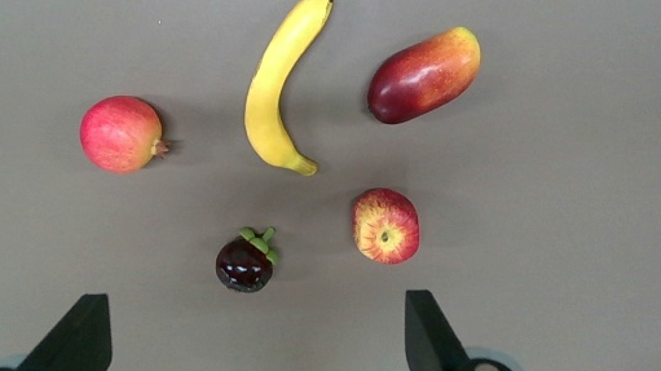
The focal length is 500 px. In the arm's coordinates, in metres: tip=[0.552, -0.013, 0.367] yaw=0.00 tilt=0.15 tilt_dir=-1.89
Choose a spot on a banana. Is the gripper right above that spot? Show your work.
Banana: at (277, 83)
Where the gripper would land: (300, 90)
Error right in the image ≈ -0.021 m
Error up in the image ≈ 0.014 m
Image right, in the arm's axes = (cos(yaw), sin(yaw)) = (cos(0.00), sin(0.00)) = (1.000, 0.000)
Image up, in the arm's axes = (-sin(yaw), cos(yaw)) = (0.000, 1.000)
Move = error right × image right + error up × image up = -0.021 × (1.000, 0.000) + 0.014 × (0.000, 1.000) = (-0.021, 0.014) m
Target = tip + move = (0.552, -0.013) + (-0.021, 0.014) = (0.531, 0.001) m
Distance to move = √((-0.021)² + 0.014²) = 0.025 m
Lined up (within 0.02 m)? 0.025 ≥ 0.02, so no
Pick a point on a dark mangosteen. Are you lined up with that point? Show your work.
Dark mangosteen: at (246, 261)
Where the gripper would land: (300, 90)
Error right in the image ≈ -0.056 m
Error up in the image ≈ -0.171 m
Image right, in the arm's axes = (cos(yaw), sin(yaw)) = (cos(0.00), sin(0.00)) = (1.000, 0.000)
Image up, in the arm's axes = (-sin(yaw), cos(yaw)) = (0.000, 1.000)
Move = error right × image right + error up × image up = -0.056 × (1.000, 0.000) + (-0.171) × (0.000, 1.000) = (-0.056, -0.171) m
Target = tip + move = (0.552, -0.013) + (-0.056, -0.171) = (0.496, -0.184) m
Distance to move = √((-0.056)² + (-0.171)²) = 0.180 m
Lined up (within 0.02 m)? 0.180 ≥ 0.02, so no
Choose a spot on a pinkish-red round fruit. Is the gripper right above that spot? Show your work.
Pinkish-red round fruit: at (122, 132)
Where the gripper would land: (300, 90)
Error right in the image ≈ -0.167 m
Error up in the image ≈ -0.027 m
Image right, in the arm's axes = (cos(yaw), sin(yaw)) = (cos(0.00), sin(0.00)) = (1.000, 0.000)
Image up, in the arm's axes = (-sin(yaw), cos(yaw)) = (0.000, 1.000)
Move = error right × image right + error up × image up = -0.167 × (1.000, 0.000) + (-0.027) × (0.000, 1.000) = (-0.167, -0.027) m
Target = tip + move = (0.552, -0.013) + (-0.167, -0.027) = (0.385, -0.040) m
Distance to move = √((-0.167)² + (-0.027)²) = 0.169 m
Lined up (within 0.02 m)? 0.169 ≥ 0.02, so no
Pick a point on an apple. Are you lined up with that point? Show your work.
Apple: at (386, 226)
Where the gripper would land: (300, 90)
Error right in the image ≈ 0.086 m
Error up in the image ≈ -0.126 m
Image right, in the arm's axes = (cos(yaw), sin(yaw)) = (cos(0.00), sin(0.00)) = (1.000, 0.000)
Image up, in the arm's axes = (-sin(yaw), cos(yaw)) = (0.000, 1.000)
Move = error right × image right + error up × image up = 0.086 × (1.000, 0.000) + (-0.126) × (0.000, 1.000) = (0.086, -0.126) m
Target = tip + move = (0.552, -0.013) + (0.086, -0.126) = (0.638, -0.139) m
Distance to move = √(0.086² + (-0.126)²) = 0.153 m
Lined up (within 0.02 m)? 0.153 ≥ 0.02, so no
